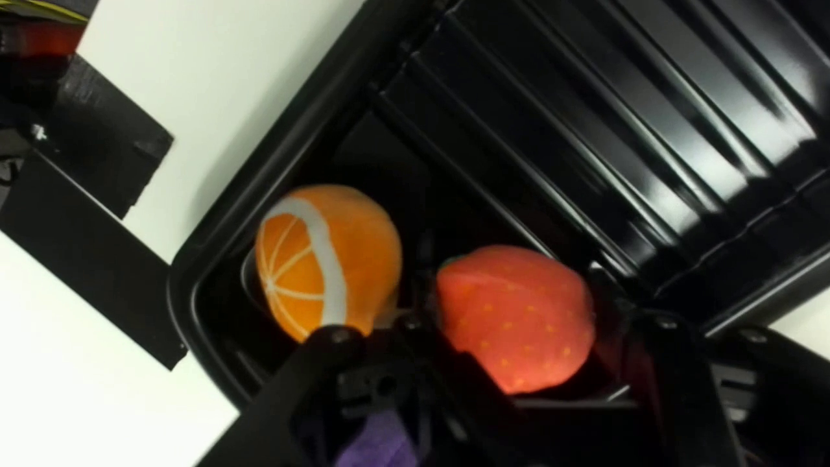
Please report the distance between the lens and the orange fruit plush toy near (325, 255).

139 millimetres.

